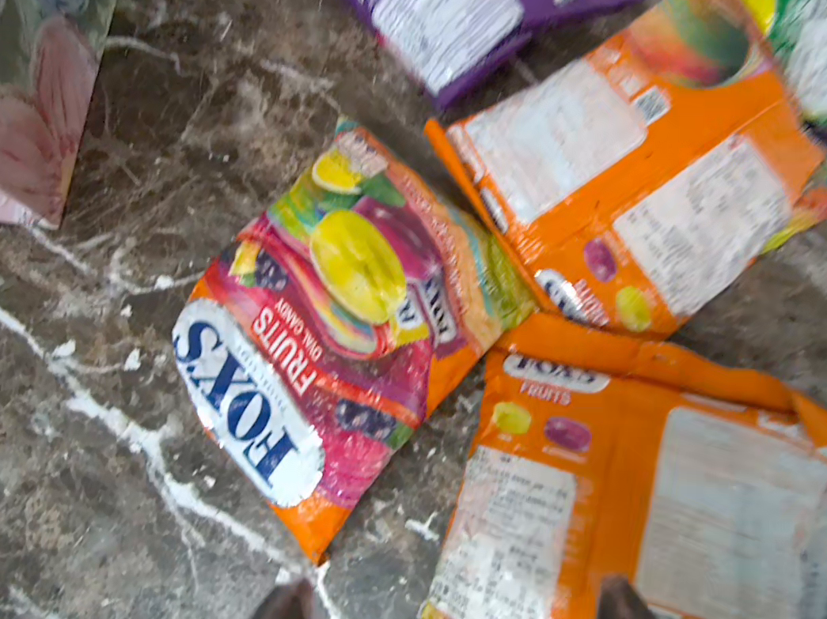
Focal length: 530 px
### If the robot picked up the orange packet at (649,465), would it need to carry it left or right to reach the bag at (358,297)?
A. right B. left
B. left

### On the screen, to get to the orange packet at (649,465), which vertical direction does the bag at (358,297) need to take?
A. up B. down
B. down

